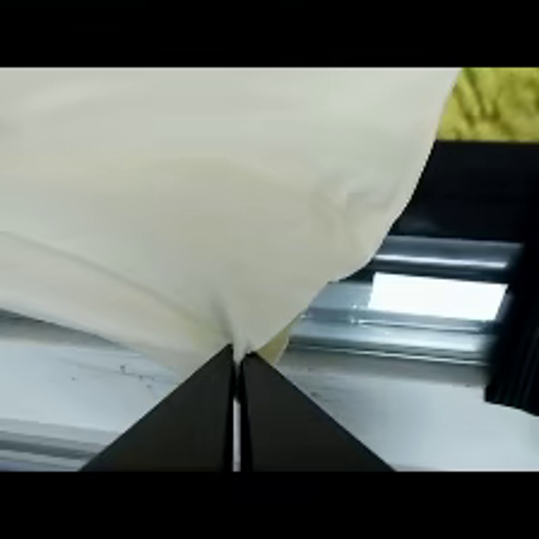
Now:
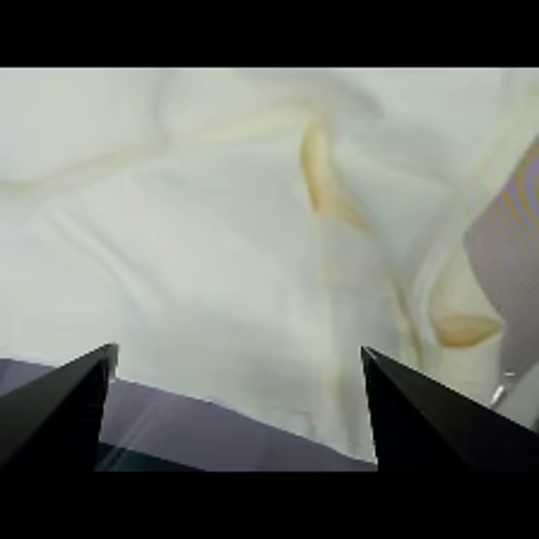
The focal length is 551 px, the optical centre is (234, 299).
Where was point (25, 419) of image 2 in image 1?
on the gripper
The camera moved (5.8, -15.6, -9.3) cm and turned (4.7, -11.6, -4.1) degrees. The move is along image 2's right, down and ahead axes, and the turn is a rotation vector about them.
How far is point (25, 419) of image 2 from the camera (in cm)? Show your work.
Match in image 1: it moves with the camera, so can't triangulate
Estimated depth ≈ 8.1 cm
